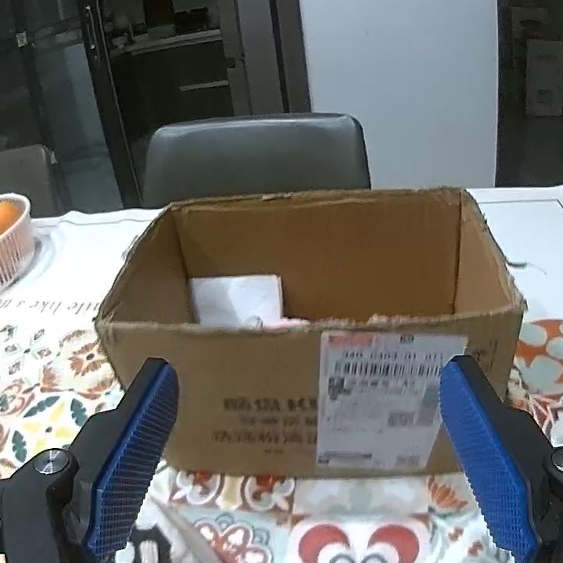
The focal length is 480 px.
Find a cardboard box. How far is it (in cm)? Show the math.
Position in the image: (398, 267)
Edges: (306, 193), (314, 475)
Span in pixels = √((314 - 306)² + (475 - 193)²) = 282 px
Real span ≈ 20.3 cm
Depth = focal length · real span / span in pixels = 480 · 20.3 / 282 = 34.6 cm
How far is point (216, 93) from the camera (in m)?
3.387
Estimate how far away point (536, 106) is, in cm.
320.9
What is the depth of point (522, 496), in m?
0.069
